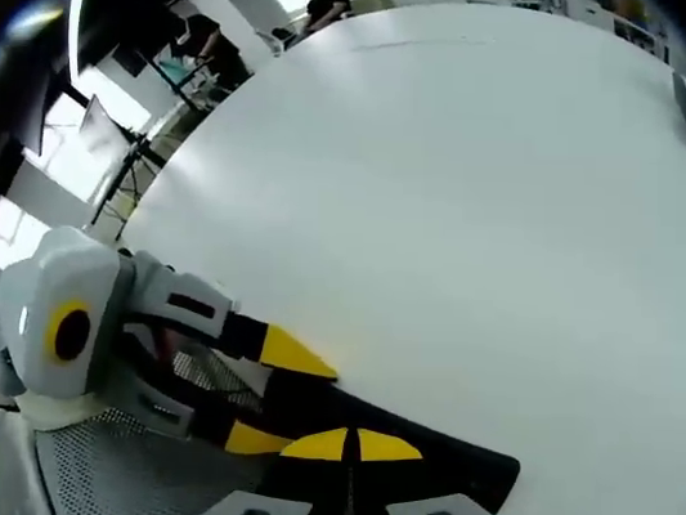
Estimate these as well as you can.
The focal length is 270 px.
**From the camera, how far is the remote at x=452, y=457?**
9.0 cm

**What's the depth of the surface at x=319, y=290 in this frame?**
18.8 cm

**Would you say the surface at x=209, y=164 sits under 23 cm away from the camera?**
No

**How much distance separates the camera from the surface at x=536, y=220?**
14.6 cm

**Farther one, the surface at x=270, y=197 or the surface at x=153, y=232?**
The surface at x=153, y=232

